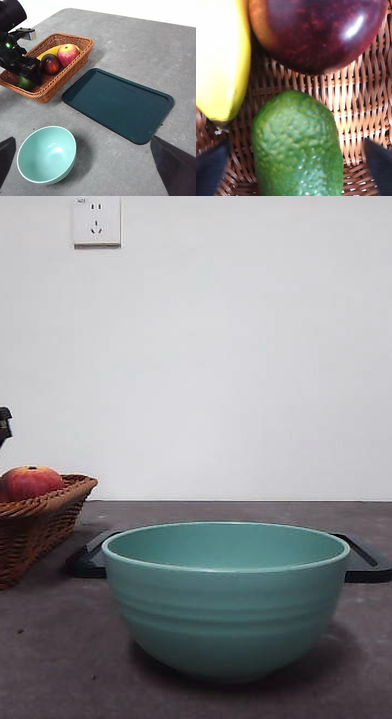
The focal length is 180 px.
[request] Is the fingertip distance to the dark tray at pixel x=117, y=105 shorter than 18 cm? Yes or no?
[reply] no
